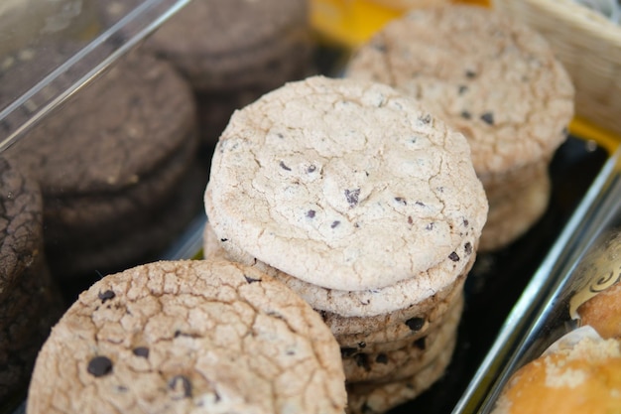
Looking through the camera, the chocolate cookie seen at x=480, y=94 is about 35.6 cm away.
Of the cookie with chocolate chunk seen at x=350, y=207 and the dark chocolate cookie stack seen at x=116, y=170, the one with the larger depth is the dark chocolate cookie stack.
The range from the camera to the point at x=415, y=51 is 37.2 cm.
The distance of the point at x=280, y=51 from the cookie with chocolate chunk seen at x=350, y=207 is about 14.9 cm.
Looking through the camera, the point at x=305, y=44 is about 43.7 cm away.
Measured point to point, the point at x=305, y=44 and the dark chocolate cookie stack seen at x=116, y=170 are 12.1 cm apart.
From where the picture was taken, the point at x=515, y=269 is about 37.1 cm away.
